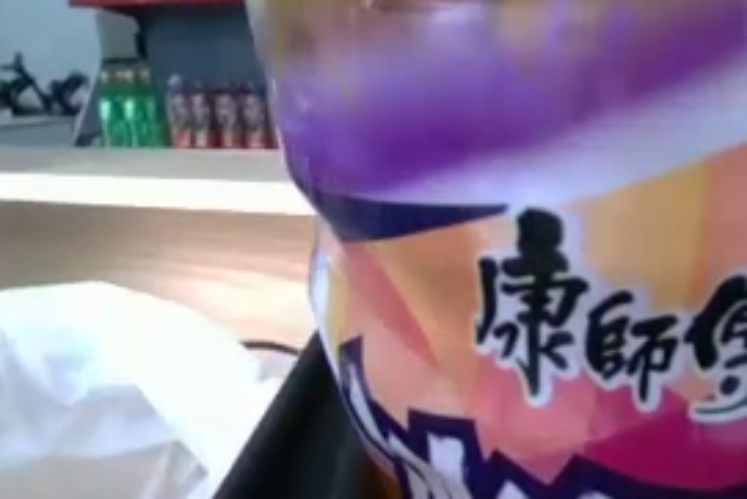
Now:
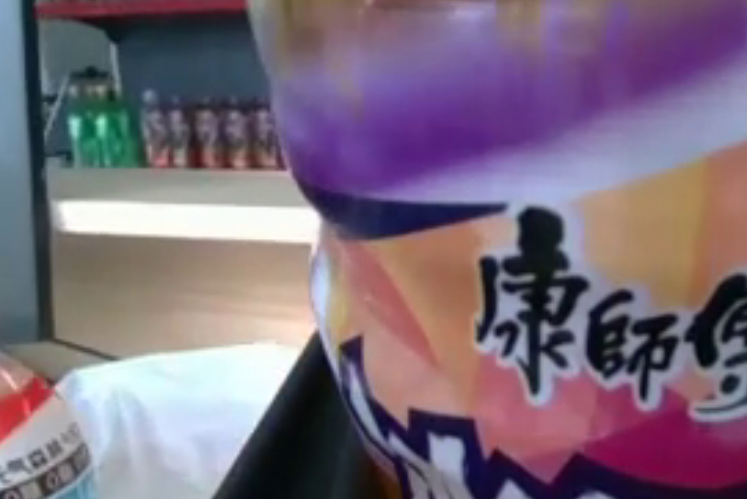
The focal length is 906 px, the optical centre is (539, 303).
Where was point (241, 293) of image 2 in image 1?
[158, 253]
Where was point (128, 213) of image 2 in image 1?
[44, 182]
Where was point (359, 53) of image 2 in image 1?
on the gripper
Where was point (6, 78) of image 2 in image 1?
out of view
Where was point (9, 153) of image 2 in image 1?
out of view
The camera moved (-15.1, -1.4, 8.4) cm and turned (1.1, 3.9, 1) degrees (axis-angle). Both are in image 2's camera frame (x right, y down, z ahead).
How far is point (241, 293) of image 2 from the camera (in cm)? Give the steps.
Same point in image 1: (158, 253)
Lens distortion: small
Without the rotation = (158, 253) rotated by (-1.1, -3.9, -1) degrees = (83, 277)
Parallax in x = 83 − 241 = -158 px
Pixels from centre = 83 − 539 = -456 px
Depth = (focal length × move right − pixels from centre × move ahead) / parallax = (906 × (-15.1) − (-456) × 8.4) / (-158) = (-13680.6 − (-3830.4)) / (-158) = -9850.2 / (-158) = 62.3 cm
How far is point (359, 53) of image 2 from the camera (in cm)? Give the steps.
Same point in image 1: it moves with the camera, so can't triangulate
Depth by eye ≈ 6.1 cm
